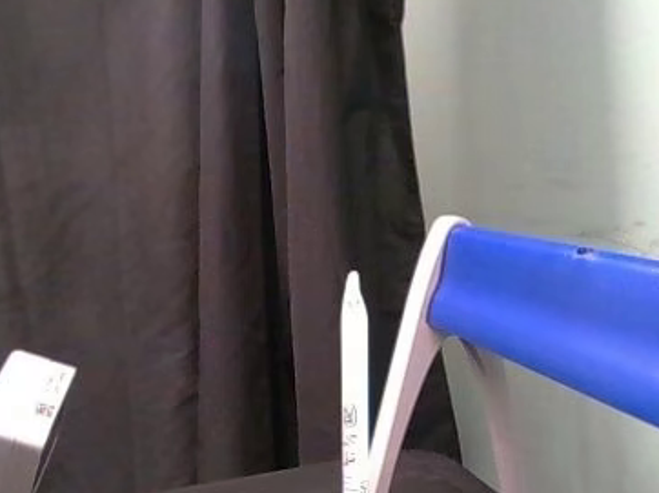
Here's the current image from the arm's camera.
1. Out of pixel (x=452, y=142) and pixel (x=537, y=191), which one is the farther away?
Pixel (x=452, y=142)
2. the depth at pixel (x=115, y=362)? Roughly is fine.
115 cm
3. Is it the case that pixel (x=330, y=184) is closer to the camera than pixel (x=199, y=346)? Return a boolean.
True
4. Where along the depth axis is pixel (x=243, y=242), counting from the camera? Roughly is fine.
101 cm
